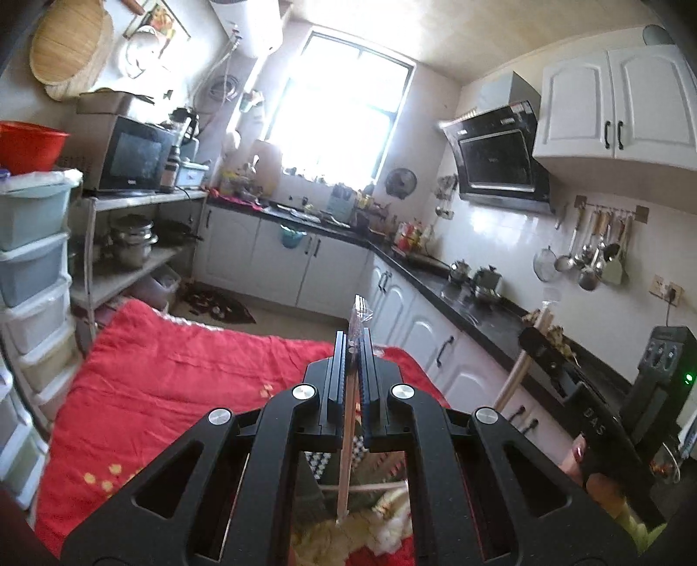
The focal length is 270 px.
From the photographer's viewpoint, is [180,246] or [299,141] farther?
[299,141]

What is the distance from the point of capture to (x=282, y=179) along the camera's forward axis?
2203mm

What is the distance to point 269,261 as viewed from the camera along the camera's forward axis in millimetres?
1840

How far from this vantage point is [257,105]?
1883 millimetres

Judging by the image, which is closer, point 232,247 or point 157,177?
point 157,177

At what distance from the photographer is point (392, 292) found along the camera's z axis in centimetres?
144.0

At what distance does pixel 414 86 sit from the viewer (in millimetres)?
2124

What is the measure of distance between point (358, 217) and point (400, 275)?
41.42 inches

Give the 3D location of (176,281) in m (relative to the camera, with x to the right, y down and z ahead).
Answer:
(-1.001, 0.018, 1.340)

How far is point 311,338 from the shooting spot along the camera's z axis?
71.10 inches

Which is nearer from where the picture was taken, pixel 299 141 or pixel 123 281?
pixel 123 281

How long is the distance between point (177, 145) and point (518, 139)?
1711 millimetres

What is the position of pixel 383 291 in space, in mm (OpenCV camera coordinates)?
(206, 78, 1549)

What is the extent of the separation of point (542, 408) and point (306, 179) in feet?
7.510

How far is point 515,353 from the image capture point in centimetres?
61.4

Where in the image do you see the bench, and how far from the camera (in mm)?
[166,392], 347 mm

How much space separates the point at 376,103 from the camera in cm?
220.1

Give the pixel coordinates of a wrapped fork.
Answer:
(349, 431)

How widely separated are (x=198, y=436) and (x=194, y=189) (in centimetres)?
181.4
